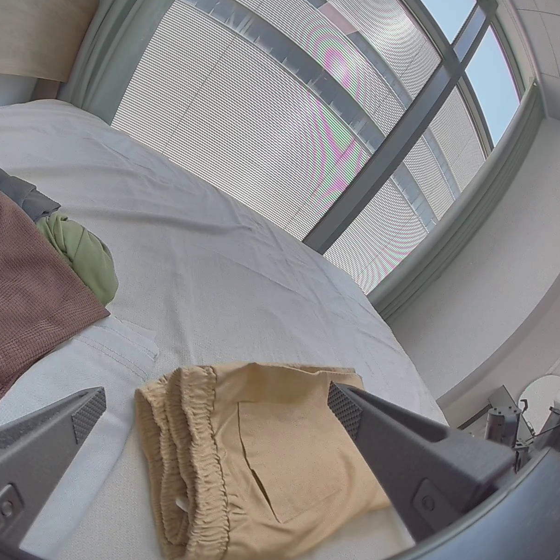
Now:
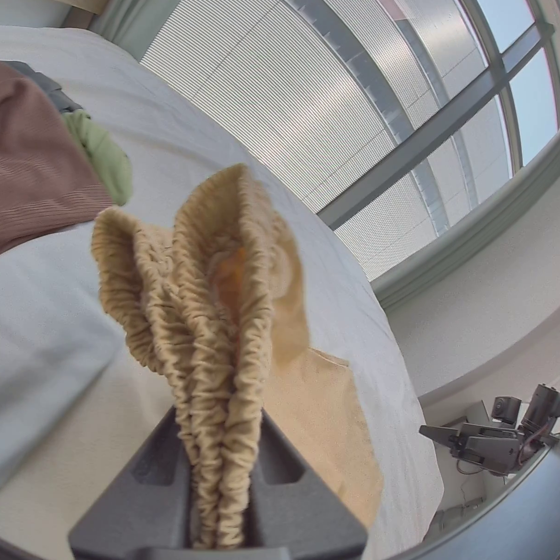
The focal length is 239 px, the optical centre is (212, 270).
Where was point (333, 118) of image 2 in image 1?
[304, 141]
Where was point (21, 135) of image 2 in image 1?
[4, 256]
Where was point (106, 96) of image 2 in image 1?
[80, 173]
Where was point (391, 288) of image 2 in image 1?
[391, 294]
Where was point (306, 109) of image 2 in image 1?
[277, 139]
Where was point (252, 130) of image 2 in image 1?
[229, 168]
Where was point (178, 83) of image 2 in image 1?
[151, 135]
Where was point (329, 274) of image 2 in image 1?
[324, 301]
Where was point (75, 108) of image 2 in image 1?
[51, 210]
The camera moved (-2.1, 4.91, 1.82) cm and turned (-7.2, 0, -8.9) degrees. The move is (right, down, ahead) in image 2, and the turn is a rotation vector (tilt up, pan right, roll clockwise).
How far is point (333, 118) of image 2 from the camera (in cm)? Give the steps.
Match in image 1: (304, 141)
Lens distortion: too large to triangulate
Depth by eye ≈ 102.2 cm
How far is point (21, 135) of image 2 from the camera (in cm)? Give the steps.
Match in image 1: (4, 256)
Lens distortion: too large to triangulate
Depth by eye ≈ 14.3 cm
